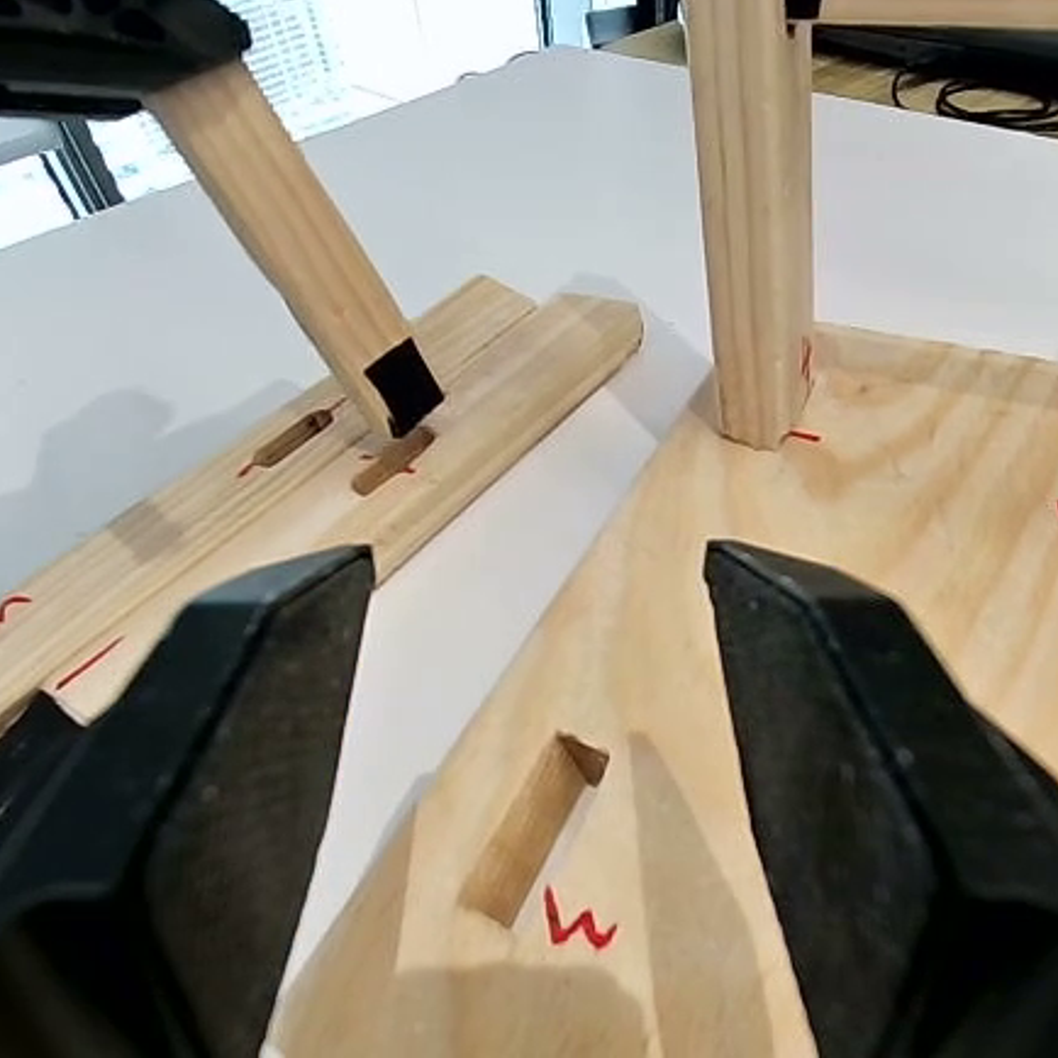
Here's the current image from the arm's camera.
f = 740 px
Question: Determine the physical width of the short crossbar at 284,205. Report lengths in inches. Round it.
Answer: approx. 1 in

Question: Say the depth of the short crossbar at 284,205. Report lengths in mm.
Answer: approx. 181 mm

